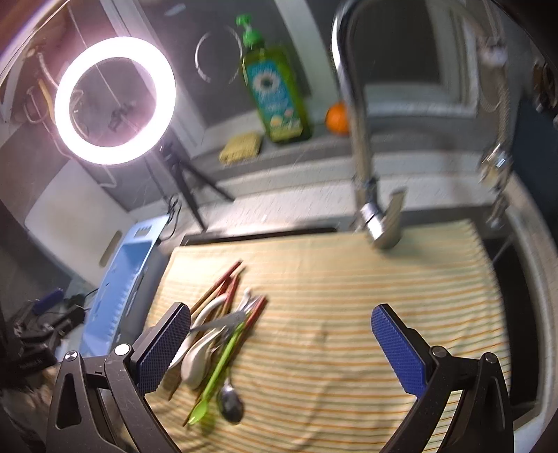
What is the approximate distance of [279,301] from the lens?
0.269m

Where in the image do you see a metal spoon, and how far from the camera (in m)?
(230, 400), 0.204 m

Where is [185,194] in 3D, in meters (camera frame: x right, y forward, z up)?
(-0.204, 0.422, 0.103)

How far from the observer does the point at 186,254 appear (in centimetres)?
38.4

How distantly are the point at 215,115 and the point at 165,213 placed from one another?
32.2 centimetres

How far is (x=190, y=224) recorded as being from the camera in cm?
51.1

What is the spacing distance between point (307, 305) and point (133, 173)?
57.1 centimetres

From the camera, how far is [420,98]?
338mm

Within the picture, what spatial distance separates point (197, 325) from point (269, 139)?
0.402 metres

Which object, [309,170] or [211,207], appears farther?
[211,207]

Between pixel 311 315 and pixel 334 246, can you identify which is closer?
pixel 311 315

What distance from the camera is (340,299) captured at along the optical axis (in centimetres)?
24.3

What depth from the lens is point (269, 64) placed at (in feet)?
0.877

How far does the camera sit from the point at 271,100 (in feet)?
1.059

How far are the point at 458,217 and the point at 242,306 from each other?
0.382 metres

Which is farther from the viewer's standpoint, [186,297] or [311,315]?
[186,297]

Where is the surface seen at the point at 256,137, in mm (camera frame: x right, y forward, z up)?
(-53, 435, 232)

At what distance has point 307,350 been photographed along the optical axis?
8.64 inches
